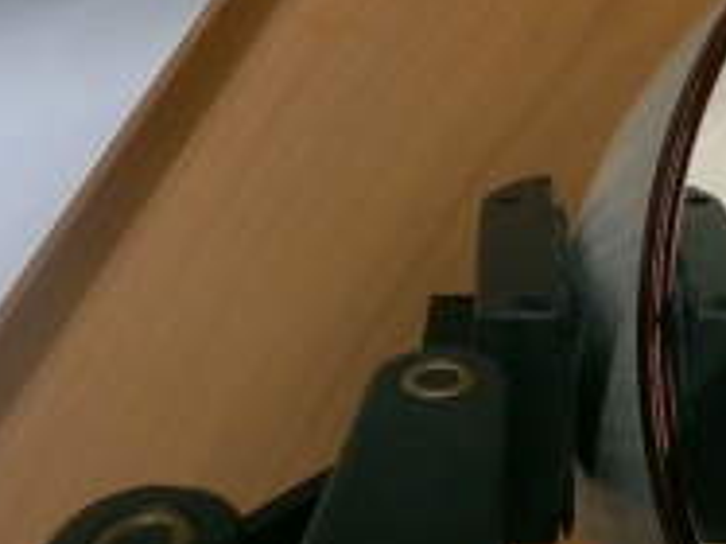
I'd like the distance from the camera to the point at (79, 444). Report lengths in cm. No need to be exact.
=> The camera is 19 cm from the point at (79, 444).
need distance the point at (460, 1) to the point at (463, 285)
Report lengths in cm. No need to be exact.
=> Roughly 7 cm in a straight line.
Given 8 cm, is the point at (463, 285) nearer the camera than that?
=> No
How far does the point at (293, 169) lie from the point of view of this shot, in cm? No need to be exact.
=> The depth is 19 cm.
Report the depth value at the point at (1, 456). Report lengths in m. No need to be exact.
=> 0.19 m, roughly.
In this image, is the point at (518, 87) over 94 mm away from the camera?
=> Yes
